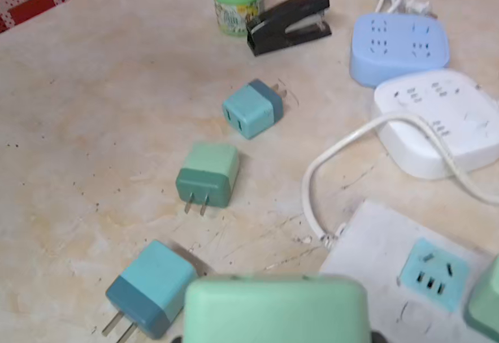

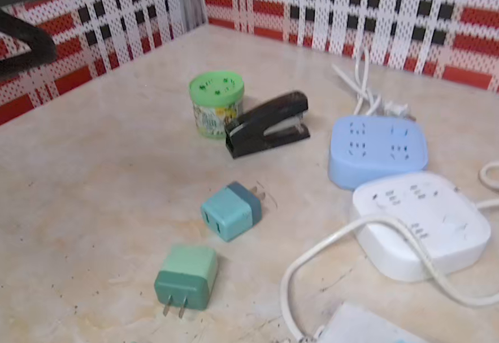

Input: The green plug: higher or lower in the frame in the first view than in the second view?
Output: Higher
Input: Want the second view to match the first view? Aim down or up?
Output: Down
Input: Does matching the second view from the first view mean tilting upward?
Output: Yes
